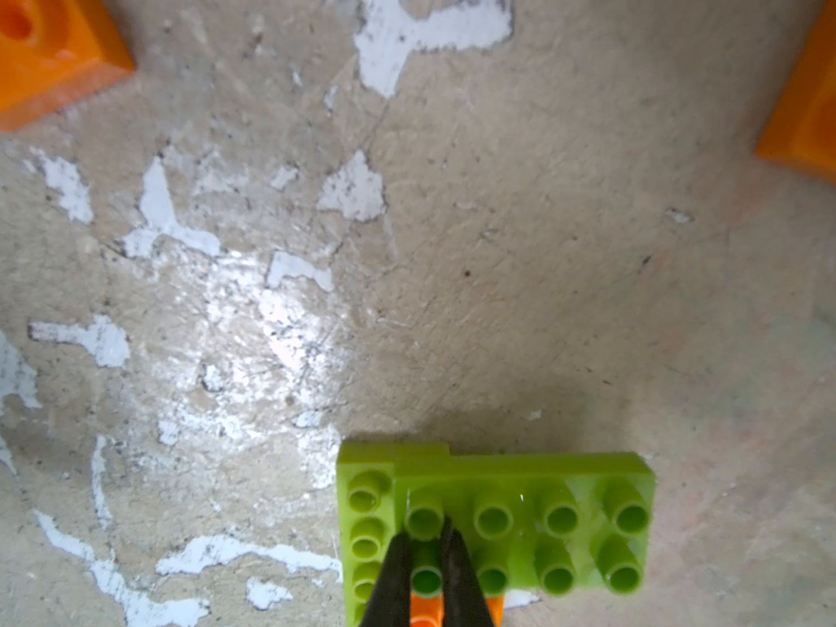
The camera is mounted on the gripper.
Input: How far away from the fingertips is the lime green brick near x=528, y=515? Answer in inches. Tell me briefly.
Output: roughly 1.1in
